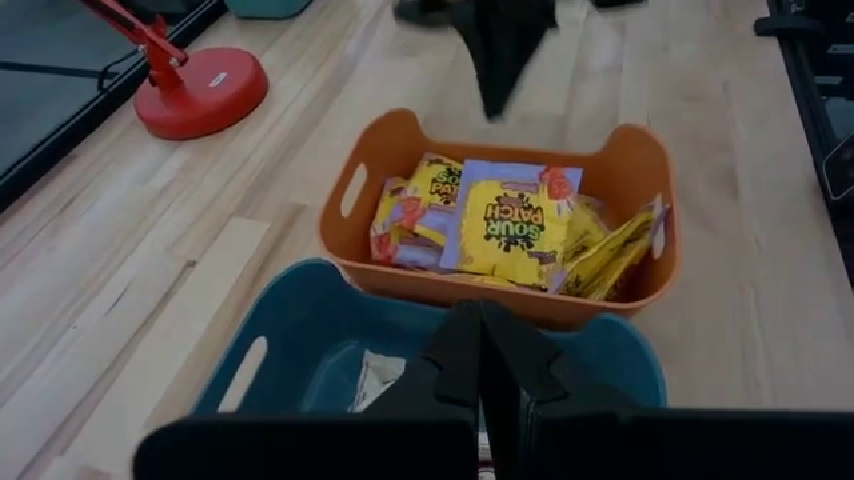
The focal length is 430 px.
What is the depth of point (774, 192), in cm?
33.6
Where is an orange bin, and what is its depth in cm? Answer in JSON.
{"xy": [627, 168], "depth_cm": 29.0}
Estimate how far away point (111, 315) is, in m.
0.341
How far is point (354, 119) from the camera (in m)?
0.455
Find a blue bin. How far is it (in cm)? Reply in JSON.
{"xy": [318, 320], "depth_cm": 26.9}
